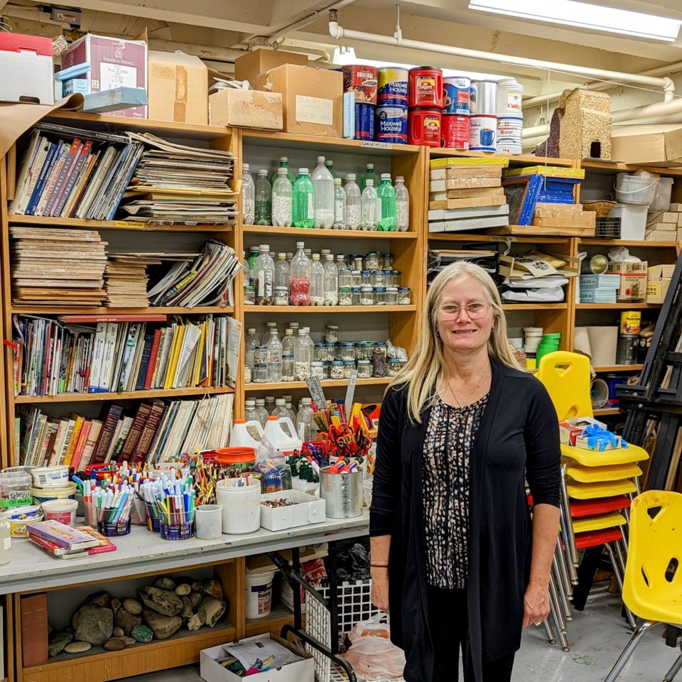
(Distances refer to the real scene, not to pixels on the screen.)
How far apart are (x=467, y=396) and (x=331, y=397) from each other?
1844 millimetres

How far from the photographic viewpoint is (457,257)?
3.87 metres

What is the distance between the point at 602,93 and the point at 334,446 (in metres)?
2.50

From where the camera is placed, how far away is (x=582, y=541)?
3.57m

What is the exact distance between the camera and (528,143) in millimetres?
6914

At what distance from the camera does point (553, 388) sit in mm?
3793

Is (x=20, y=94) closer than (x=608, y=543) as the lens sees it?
Yes

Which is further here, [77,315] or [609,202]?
[609,202]

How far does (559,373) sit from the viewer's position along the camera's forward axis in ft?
12.5

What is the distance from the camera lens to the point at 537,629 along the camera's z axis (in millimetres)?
3588

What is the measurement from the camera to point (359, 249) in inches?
154

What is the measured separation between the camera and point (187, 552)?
7.82 ft

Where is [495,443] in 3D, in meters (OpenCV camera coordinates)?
(0.37, 0.25, 1.90)

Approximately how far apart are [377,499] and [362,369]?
1.68 metres

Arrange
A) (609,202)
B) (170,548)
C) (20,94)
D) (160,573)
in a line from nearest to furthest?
(170,548) < (20,94) < (160,573) < (609,202)

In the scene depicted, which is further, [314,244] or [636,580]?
[314,244]

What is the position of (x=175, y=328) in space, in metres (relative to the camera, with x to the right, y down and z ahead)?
(-0.67, -0.05, 3.18)

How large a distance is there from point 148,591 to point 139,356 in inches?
39.6

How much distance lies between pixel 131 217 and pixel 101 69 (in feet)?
1.83

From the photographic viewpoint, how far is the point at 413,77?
3.67 metres

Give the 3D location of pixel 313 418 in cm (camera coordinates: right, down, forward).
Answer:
(-11, 32, 325)

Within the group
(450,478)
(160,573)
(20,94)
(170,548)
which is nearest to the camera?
(450,478)

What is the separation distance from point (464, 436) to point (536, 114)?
572 cm
